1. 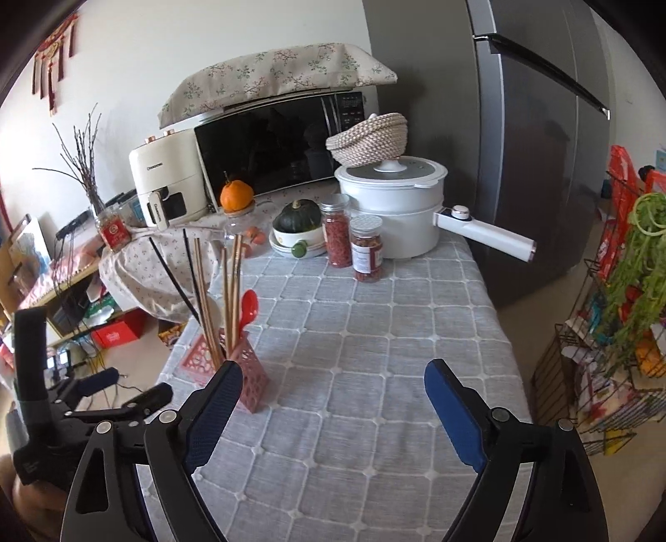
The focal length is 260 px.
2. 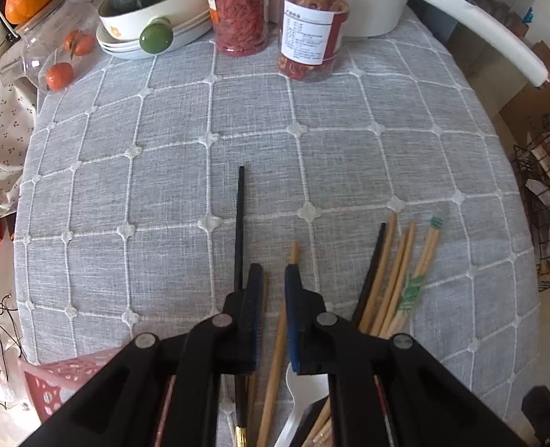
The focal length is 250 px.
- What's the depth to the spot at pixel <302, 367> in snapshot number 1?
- About 36.9 centimetres.
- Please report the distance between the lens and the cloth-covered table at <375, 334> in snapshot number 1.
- About 39.9 centimetres.
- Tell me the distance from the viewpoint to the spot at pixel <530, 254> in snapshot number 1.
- About 34.6 centimetres.
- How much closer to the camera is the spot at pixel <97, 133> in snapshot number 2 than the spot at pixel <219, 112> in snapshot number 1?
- 26.5 centimetres.
